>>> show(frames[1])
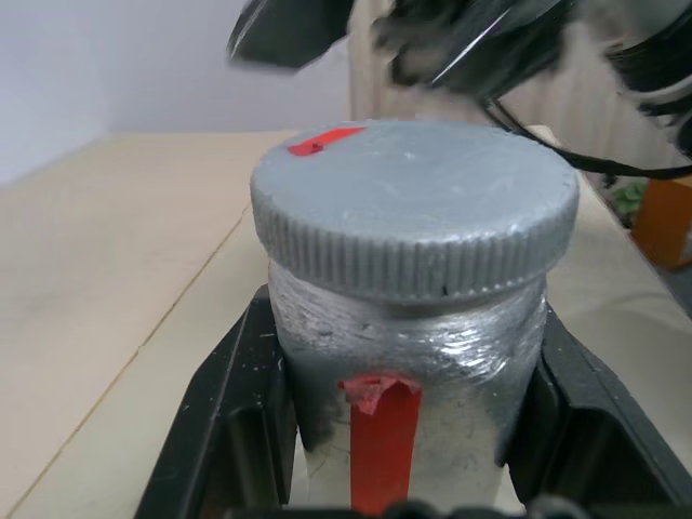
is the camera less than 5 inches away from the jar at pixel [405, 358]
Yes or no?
yes

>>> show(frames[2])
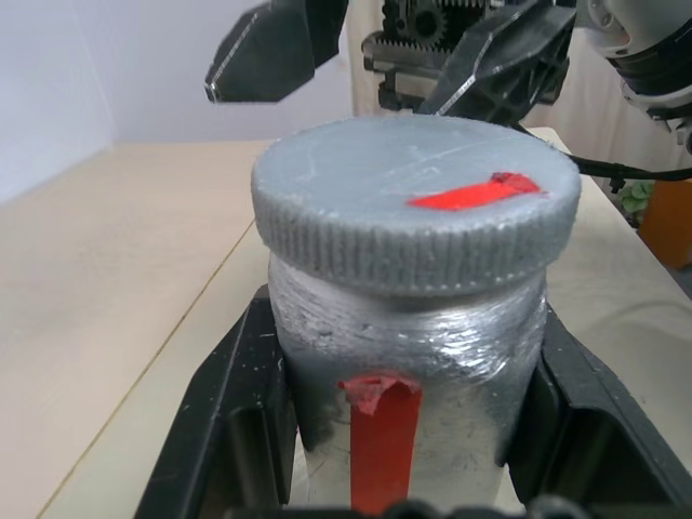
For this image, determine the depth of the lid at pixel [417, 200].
2.1 inches

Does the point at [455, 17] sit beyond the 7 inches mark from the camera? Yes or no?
no

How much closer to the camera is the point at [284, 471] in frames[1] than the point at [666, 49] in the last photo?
5.8 inches

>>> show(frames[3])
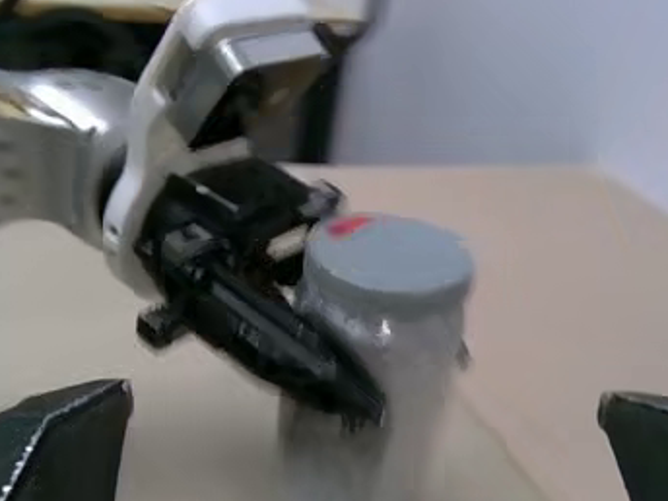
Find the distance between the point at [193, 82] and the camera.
9.0 inches

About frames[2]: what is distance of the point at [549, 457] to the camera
2.5 inches

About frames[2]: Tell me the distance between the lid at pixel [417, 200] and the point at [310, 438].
1.8 inches

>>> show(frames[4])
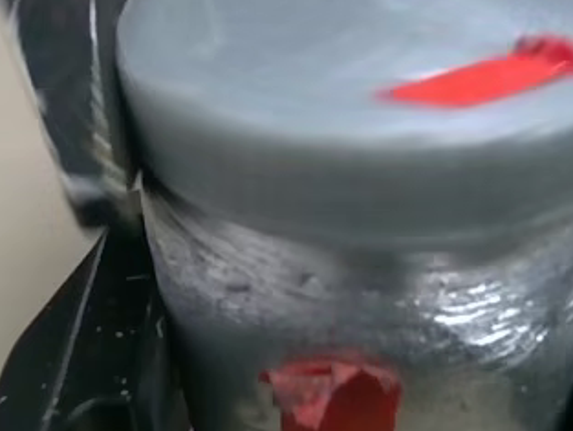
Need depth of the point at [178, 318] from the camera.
2.6 inches

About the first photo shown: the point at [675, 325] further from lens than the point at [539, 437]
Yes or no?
yes

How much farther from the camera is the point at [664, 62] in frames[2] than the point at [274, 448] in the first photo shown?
6.3 inches

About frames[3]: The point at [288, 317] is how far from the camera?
9.2 inches

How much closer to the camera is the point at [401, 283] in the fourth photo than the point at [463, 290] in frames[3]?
7.0 inches

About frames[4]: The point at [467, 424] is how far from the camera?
2.5 inches

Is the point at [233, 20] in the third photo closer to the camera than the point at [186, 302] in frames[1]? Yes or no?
yes

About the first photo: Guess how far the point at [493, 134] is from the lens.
2.8 inches

